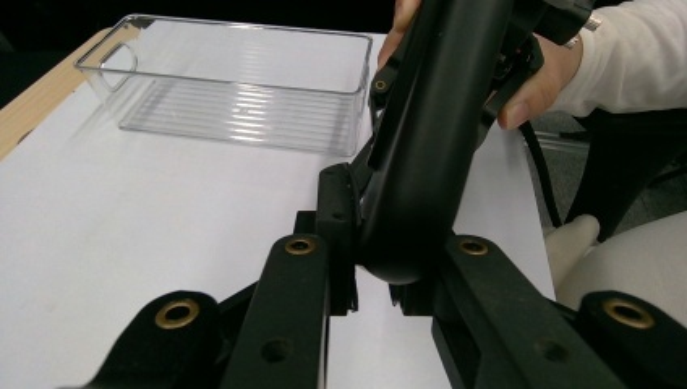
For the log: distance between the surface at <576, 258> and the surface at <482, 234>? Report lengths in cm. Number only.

15.1

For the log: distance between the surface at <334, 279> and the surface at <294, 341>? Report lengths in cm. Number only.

3.0

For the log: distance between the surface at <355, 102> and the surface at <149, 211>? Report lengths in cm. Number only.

19.9

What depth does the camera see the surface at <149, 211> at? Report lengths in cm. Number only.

30.2

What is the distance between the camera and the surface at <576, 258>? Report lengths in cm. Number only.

36.4

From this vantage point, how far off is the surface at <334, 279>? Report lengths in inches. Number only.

3.3

